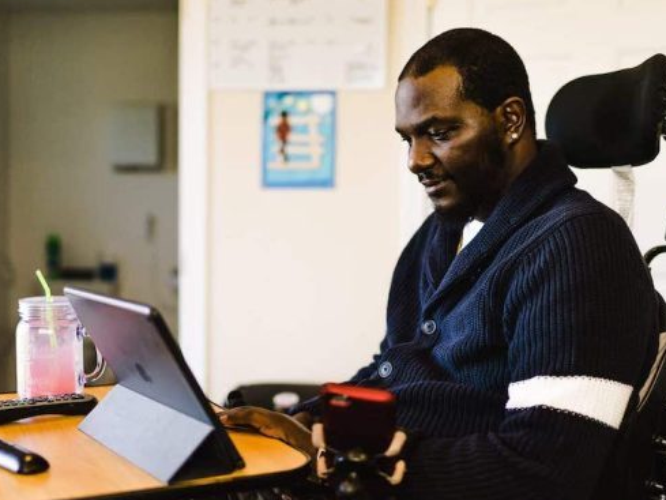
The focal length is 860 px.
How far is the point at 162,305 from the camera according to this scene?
4696 mm

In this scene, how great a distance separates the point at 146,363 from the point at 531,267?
56 centimetres

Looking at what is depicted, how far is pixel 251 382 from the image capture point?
260 cm

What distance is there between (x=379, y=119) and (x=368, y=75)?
128mm

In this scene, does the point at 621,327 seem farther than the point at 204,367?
No

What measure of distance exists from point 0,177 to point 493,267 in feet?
12.9

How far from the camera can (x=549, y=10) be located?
238 cm

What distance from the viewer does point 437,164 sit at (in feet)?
4.63

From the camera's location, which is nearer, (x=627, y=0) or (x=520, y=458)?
(x=520, y=458)

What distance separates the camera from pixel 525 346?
1186 millimetres

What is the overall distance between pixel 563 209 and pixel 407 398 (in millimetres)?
381

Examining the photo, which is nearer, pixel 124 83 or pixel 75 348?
pixel 75 348

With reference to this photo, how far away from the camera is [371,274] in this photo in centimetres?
255

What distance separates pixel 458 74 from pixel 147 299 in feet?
11.8

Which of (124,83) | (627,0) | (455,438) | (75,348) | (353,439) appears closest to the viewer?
(353,439)

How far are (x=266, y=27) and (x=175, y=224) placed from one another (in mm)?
2313

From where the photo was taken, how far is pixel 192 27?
257 cm

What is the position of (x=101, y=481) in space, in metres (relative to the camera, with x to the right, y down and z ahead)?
(-0.29, 0.29, 1.06)

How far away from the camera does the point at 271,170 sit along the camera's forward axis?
101 inches

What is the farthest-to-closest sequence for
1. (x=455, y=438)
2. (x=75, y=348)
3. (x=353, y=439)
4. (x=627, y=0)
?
(x=627, y=0), (x=75, y=348), (x=455, y=438), (x=353, y=439)

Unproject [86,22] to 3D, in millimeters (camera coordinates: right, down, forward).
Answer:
(-1339, -1234, 4718)

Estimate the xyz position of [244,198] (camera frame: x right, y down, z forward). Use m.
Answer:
(-0.27, -0.15, 2.59)

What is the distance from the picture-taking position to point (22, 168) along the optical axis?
15.6 feet
